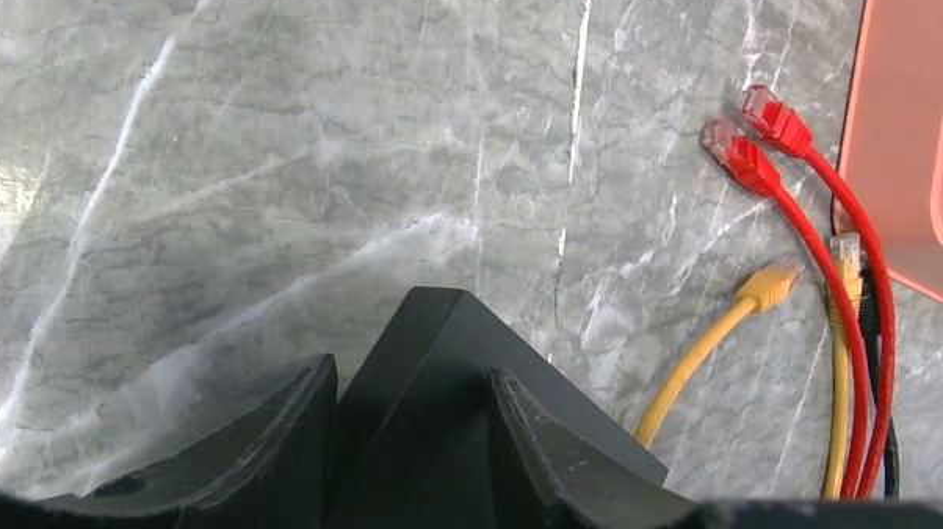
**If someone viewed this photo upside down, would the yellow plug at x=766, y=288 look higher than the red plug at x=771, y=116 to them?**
yes

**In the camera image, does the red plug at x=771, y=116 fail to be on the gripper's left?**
yes

